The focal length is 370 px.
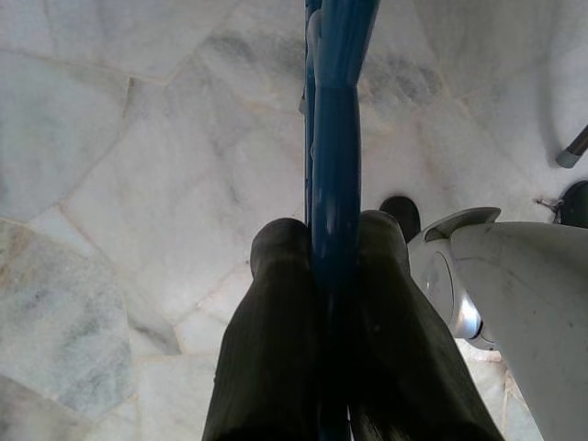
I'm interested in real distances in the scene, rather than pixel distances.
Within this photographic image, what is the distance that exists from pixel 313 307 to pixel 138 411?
83.9cm

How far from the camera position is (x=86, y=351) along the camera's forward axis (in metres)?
0.747

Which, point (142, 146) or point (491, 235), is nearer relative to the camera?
point (491, 235)

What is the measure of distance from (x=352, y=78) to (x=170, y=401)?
80.9 centimetres

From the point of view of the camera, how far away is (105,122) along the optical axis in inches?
25.33

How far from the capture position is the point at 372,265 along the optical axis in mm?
72

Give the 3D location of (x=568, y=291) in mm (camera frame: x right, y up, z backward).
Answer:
(124, -31, -167)

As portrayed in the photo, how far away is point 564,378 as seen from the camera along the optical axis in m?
0.158

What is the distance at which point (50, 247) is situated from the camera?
2.367 ft

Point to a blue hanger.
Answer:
(334, 109)

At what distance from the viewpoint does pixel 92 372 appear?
2.470ft

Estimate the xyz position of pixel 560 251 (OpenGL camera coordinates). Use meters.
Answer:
(0.136, -0.014, -0.188)

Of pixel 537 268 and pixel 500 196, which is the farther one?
pixel 500 196

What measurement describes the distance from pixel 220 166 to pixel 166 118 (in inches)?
4.86

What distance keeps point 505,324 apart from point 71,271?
759 millimetres

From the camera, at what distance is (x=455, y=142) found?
1.898 ft

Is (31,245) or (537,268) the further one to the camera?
(31,245)

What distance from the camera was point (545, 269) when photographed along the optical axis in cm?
18.7
